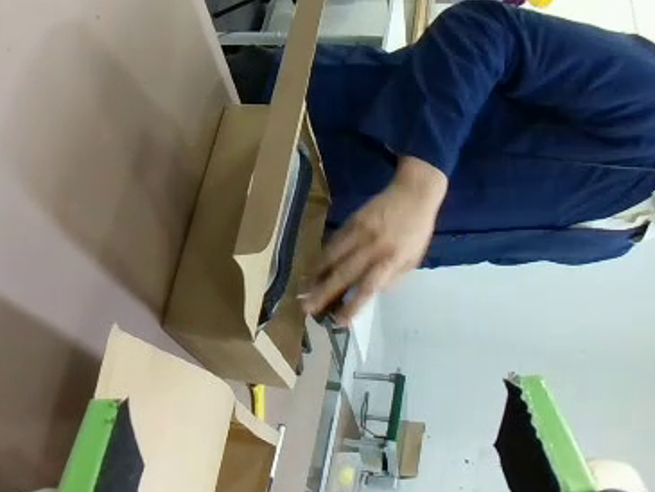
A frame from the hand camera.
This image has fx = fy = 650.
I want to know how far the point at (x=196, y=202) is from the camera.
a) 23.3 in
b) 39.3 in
a
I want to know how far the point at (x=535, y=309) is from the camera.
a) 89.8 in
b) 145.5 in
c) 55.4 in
b
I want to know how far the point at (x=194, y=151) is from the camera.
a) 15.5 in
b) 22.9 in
b
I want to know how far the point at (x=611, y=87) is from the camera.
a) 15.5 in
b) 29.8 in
b
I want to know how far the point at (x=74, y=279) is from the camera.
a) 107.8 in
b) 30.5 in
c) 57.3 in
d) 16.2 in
d
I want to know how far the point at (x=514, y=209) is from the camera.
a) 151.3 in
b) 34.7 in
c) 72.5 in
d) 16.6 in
b
